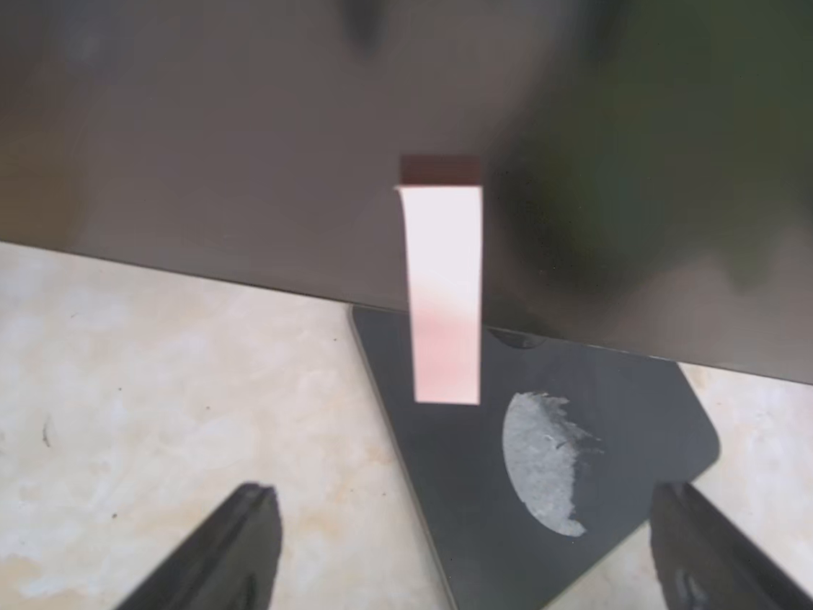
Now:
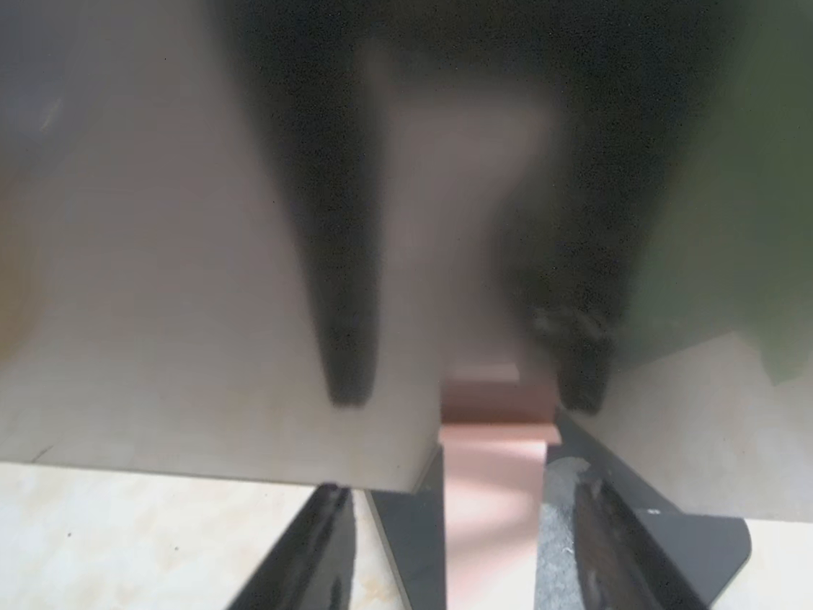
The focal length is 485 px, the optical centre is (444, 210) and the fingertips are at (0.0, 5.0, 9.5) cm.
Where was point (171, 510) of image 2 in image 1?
[203, 377]
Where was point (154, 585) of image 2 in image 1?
[190, 434]
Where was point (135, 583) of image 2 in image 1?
[174, 431]
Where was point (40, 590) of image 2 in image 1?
[99, 428]
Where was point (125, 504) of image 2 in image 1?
[166, 370]
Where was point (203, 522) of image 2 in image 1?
[229, 389]
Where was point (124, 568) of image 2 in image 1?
[165, 419]
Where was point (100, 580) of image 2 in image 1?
[146, 426]
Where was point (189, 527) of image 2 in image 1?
[218, 392]
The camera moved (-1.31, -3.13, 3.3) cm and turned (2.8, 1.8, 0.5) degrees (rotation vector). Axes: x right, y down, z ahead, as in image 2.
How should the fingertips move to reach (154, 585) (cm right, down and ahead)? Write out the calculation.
Match in image 1: (190, 434)
Lens distortion: small
Without the rotation = (190, 434) rotated by (-2.8, -1.8, -0.5) degrees = (166, 470)
Shift in y = 470 - 585 = -115 px
Pixels from centre = 470 - 210 = 260 px
Depth = (focal length * move down - pixels from centre * move ahead) / shift = (485 * (-3.13) - 260 * 3.3) / (-115) = (-1518.05 - 858) / (-115) = -2376.05 / (-115) = 20.7 cm
Right of the camera: about -12.5 cm
Down from the camera: about 15.0 cm
Offset = (right, down, depth) - fingertips = (-12.5, 15.0, 20.7) - (0.0, 5.0, 9.5) = (-12.5, 10.0, 11.2) cm
Between the fingers? no
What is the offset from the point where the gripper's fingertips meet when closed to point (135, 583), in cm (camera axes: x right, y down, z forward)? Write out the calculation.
Match in image 1: (174, 431)
Lens distortion: small
Without the rotation = (174, 431) rotated by (-2.8, -1.8, -0.5) degrees = (149, 467)
Shift in y = 467 - 583 = -116 px
Pixels from centre = 467 - 210 = 257 px
Depth = (focal length * move down - pixels from centre * move ahead) / shift = (485 * (-3.13) - 257 * 3.3) / (-116) = (-1518.05 - 848.1) / (-116) = -2366.15 / (-116) = 20.4 cm
Right of the camera: about -13.1 cm
Down from the camera: about 14.7 cm
Offset = (right, down, depth) - fingertips = (-13.1, 14.7, 20.4) - (0.0, 5.0, 9.5) = (-13.1, 9.7, 10.9) cm
Between the fingers? no
